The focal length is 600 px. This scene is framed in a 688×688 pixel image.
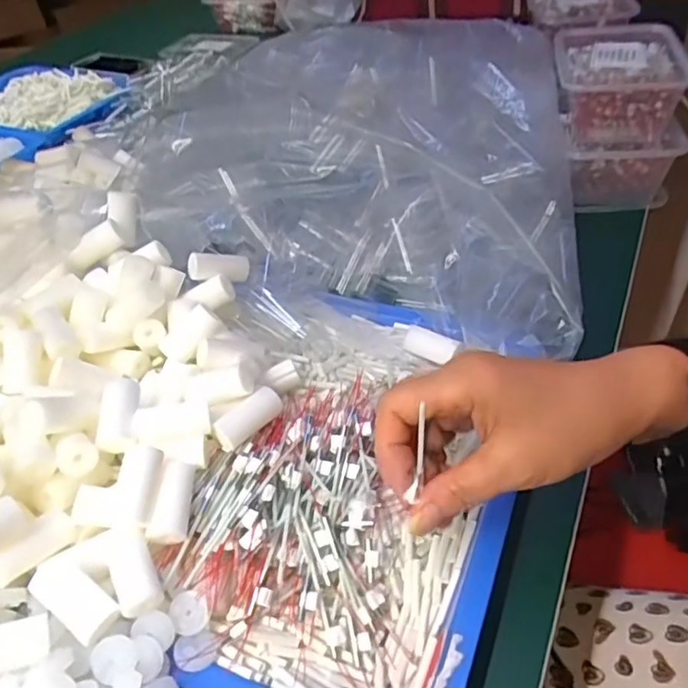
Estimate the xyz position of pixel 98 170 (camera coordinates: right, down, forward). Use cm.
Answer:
(-23.7, -16.8, 58.6)

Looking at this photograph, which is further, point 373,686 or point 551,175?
point 551,175

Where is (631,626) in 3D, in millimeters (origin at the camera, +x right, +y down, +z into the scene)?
(233, 228, 476)

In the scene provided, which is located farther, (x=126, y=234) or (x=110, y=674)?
(x=126, y=234)

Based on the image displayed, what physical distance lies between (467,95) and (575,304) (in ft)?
0.847

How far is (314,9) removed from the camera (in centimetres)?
92.5

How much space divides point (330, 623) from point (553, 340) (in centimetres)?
25.0

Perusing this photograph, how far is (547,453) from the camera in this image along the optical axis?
0.274m

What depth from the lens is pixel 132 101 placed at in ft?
2.820

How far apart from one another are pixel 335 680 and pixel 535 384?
18.2 centimetres

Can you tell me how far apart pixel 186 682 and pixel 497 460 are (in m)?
0.187

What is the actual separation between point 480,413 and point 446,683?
13.0cm

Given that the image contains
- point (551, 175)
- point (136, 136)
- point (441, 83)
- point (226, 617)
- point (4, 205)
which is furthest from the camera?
point (136, 136)

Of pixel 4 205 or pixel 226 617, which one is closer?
pixel 226 617

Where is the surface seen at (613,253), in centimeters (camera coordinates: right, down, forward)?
(30.6, -10.2, 66.5)

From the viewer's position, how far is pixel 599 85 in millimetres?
522

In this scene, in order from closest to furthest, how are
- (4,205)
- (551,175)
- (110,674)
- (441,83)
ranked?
(110,674) → (4,205) → (551,175) → (441,83)

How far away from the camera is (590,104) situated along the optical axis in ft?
1.863

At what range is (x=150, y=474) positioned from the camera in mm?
329

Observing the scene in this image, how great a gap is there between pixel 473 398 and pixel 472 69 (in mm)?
423

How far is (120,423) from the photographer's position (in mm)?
341

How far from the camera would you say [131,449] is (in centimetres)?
33.5

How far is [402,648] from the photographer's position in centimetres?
31.6
